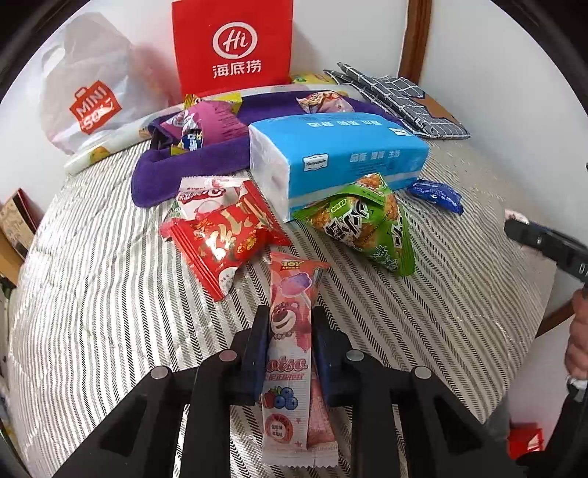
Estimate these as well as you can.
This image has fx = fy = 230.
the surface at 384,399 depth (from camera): 5.4 cm.
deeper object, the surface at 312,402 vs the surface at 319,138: The surface at 319,138.
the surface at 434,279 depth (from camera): 14.5 cm.
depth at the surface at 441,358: 10.9 cm.
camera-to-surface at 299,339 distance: 9.7 cm.
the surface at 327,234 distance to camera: 15.4 cm.
